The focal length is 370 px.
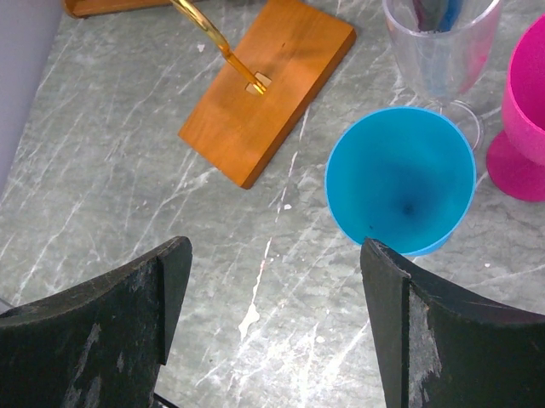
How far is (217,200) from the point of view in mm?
446

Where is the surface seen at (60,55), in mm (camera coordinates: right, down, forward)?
(-354, -248, 626)

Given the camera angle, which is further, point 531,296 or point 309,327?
point 309,327

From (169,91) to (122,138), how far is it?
0.319 feet

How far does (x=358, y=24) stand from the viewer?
1.329 feet

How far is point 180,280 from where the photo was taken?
0.143 m

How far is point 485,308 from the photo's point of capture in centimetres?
7.3

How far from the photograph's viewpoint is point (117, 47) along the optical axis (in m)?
0.569

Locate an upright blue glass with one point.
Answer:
[401,191]

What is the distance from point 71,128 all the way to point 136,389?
0.578 metres

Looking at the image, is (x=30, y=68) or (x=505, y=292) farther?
(x=30, y=68)

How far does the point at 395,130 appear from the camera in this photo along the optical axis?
22.5cm

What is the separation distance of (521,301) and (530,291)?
11 millimetres

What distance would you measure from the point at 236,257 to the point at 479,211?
25.3 cm

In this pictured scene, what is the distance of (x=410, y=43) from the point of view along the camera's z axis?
0.176 metres

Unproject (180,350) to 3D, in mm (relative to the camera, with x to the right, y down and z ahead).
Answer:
(-107, 171, 434)

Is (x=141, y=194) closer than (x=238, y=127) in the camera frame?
No

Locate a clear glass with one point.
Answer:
(442, 43)

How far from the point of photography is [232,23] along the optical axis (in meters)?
0.482
